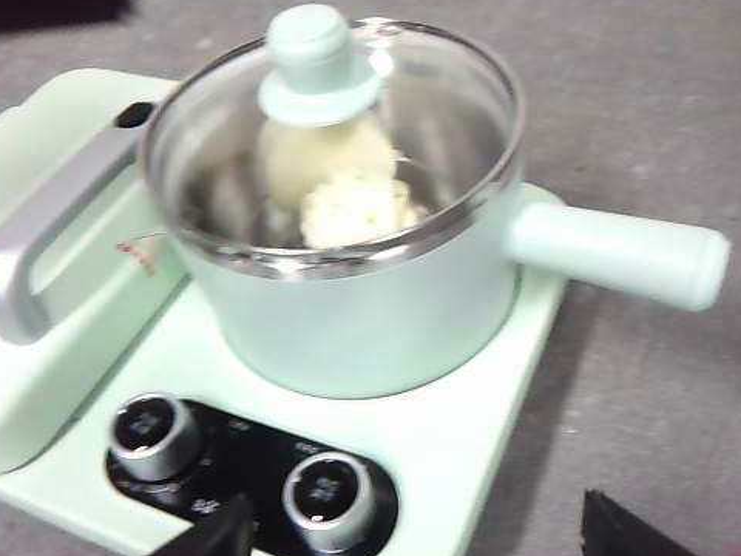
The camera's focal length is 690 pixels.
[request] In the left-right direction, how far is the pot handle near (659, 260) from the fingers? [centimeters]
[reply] right by 9.2
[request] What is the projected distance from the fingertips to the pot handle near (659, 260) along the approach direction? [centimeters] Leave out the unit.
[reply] 15.1
